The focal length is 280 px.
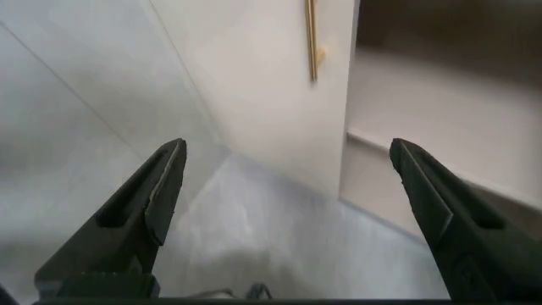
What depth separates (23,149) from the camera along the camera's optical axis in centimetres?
48.3

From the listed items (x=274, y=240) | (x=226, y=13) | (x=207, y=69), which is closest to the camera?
(x=226, y=13)

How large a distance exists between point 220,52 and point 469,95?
441 mm

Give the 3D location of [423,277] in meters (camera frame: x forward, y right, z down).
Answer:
(0.696, 0.388, 0.314)

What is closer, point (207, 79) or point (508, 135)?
point (508, 135)

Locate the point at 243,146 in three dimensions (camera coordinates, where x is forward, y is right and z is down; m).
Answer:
(0.823, -0.077, -0.016)

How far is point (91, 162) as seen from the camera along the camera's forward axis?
0.59m

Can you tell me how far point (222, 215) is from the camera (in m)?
0.89

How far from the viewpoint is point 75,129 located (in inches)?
21.07

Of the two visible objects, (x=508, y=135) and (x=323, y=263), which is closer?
(x=508, y=135)

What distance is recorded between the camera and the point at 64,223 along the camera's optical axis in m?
0.60

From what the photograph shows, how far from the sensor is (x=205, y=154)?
0.89 meters

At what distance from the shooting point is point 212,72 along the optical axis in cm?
57.3

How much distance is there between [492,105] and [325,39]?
1.090 feet

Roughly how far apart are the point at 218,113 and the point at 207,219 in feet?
1.19

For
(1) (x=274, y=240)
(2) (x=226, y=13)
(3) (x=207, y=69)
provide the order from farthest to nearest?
(1) (x=274, y=240) → (3) (x=207, y=69) → (2) (x=226, y=13)

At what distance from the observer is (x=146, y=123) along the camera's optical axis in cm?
66.1

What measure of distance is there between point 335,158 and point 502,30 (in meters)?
0.39

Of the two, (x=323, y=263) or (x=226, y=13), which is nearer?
(x=226, y=13)

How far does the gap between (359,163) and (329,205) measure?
0.533ft

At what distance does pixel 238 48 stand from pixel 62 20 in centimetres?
27.7

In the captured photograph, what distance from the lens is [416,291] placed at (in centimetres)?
68.2

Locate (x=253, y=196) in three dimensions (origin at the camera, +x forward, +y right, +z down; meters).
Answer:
(0.898, -0.051, 0.143)
